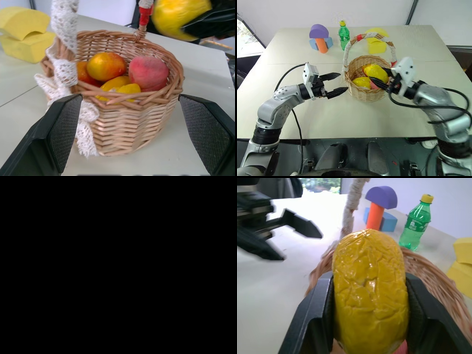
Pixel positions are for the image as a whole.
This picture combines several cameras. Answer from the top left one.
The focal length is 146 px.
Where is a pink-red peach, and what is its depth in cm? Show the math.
Location: (149, 72)
Edge pixels: (128, 73), (168, 73)
Size in the image = 168 - 128 = 40 px
Real size ≈ 6.3 cm
Depth = focal length · real size / size in the image = 146 · 6.3 / 40 = 23.0 cm
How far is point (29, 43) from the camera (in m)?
0.334
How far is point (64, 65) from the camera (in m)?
0.121
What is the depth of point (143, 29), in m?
0.264
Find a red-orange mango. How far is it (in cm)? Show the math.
Location: (106, 65)
Edge pixels: (106, 52), (106, 81)
Size in the image = 81 - 52 = 29 px
Real size ≈ 5.0 cm
Depth = focal length · real size / size in the image = 146 · 5.0 / 29 = 25.2 cm
